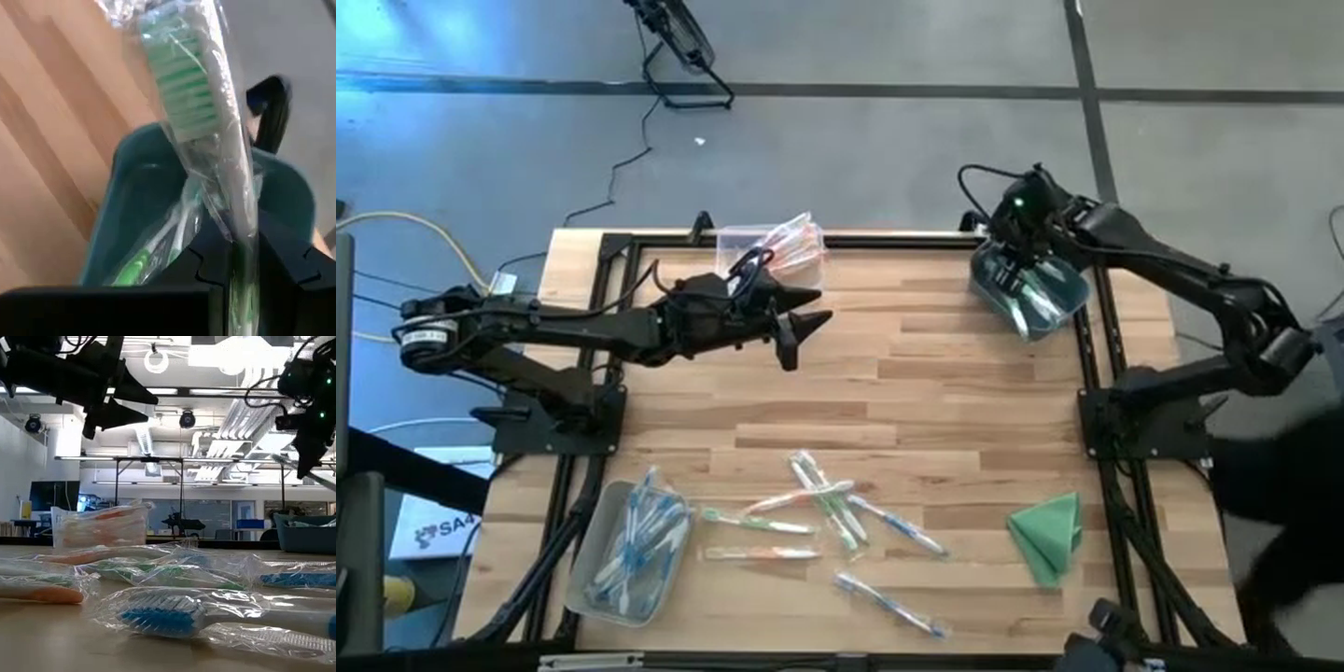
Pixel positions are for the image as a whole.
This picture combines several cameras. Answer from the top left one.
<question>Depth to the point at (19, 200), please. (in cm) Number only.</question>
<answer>23.2</answer>
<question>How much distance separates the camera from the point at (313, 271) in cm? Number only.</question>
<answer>5.8</answer>
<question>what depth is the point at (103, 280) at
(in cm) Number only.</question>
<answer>21.5</answer>
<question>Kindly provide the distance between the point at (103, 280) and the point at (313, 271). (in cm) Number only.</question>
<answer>18.1</answer>
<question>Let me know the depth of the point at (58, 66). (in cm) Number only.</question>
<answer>24.7</answer>
